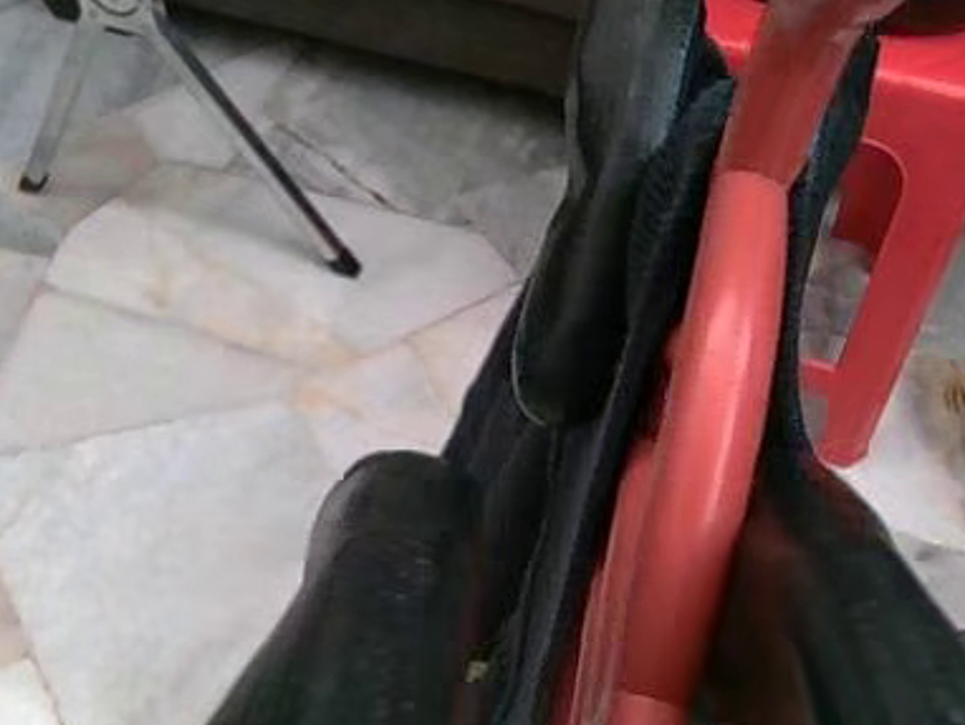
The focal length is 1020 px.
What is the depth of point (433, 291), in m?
1.18
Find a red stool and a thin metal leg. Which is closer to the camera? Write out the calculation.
Red stool: at (946, 87), depth ≈ 79.0 cm
Thin metal leg: at (205, 87), depth ≈ 102.6 cm
Comparison: 79.0 < 102.6
Closer to the camera: red stool
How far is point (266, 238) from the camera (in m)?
1.20
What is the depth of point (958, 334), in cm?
123.1
